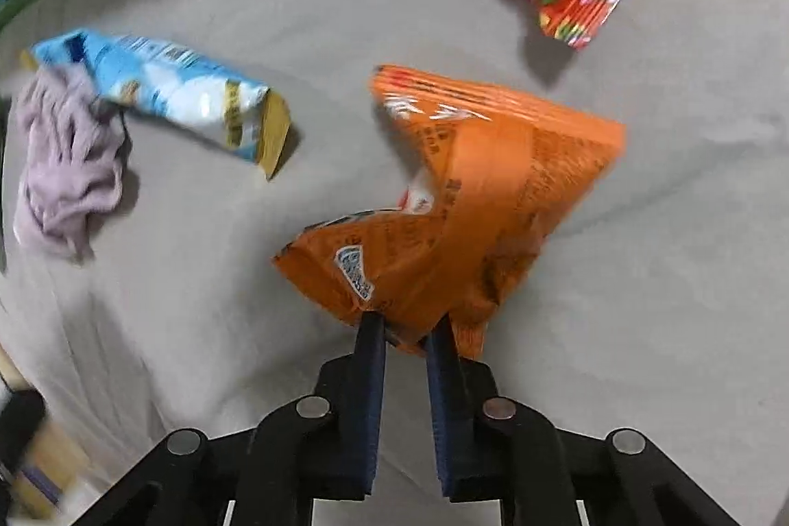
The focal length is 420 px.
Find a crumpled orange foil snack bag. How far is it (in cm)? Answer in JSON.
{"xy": [463, 197], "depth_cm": 9.0}
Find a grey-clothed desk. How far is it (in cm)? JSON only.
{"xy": [716, 136], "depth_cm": 11.3}
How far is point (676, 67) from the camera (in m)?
0.111
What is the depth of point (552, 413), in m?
0.135
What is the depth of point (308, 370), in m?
0.145
